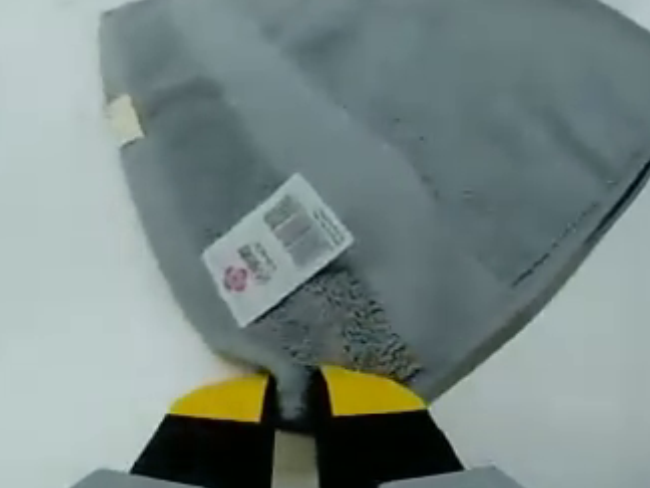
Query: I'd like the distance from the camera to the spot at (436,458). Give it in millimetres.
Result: 75
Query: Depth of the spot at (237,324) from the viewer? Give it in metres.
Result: 0.141
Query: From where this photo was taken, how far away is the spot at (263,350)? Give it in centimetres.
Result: 13.1
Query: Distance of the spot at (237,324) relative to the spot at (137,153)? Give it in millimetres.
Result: 104
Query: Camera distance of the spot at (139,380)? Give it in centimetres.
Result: 13.2
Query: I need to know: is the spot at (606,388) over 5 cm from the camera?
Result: Yep.
